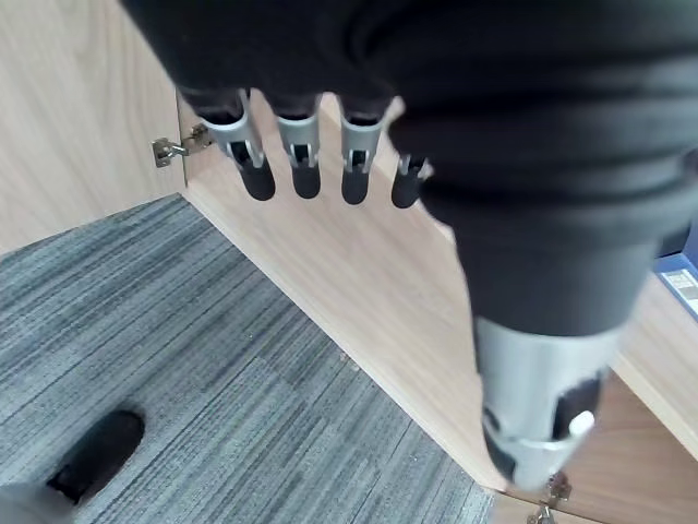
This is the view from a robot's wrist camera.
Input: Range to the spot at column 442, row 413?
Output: Around 61.2 centimeters
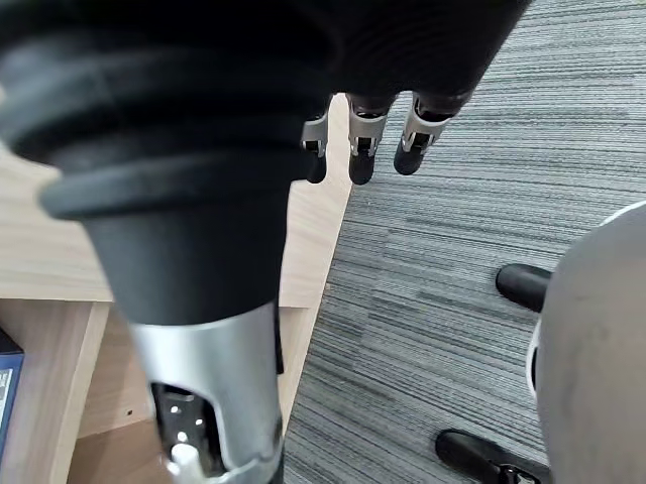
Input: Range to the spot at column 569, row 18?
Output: Around 52.6 centimeters
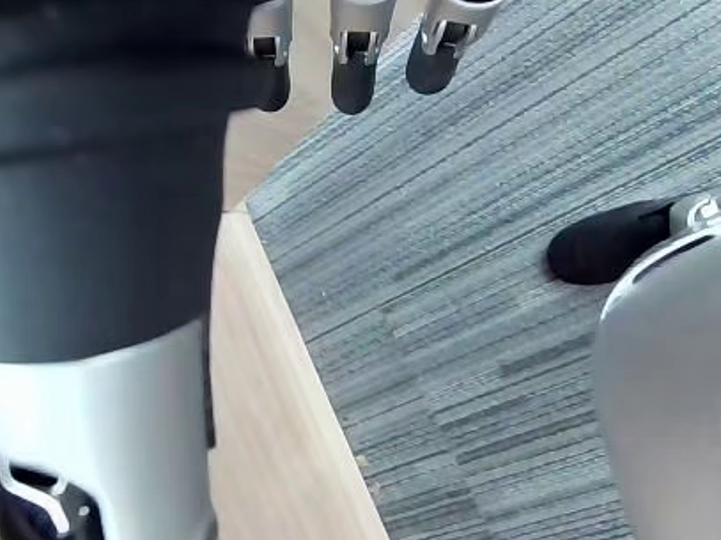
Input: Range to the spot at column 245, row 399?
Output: Around 65.6 centimeters
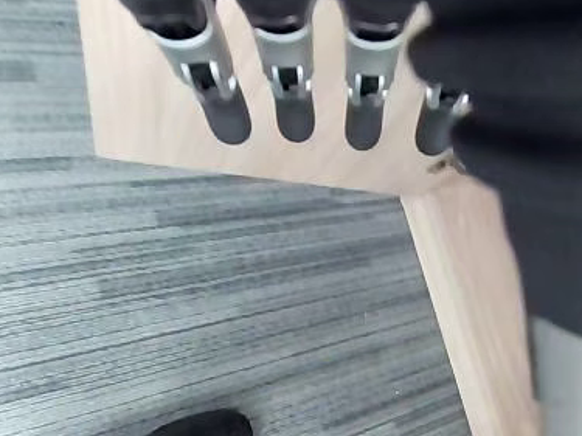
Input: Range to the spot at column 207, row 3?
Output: Around 10.9 centimeters
